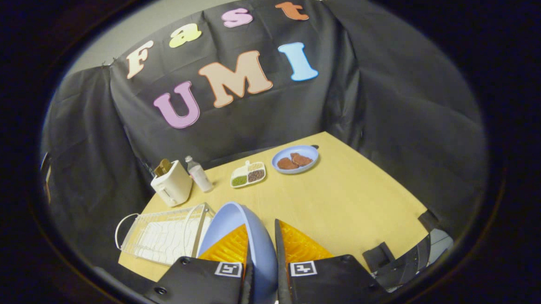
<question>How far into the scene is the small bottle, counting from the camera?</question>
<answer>about 23.4 inches</answer>
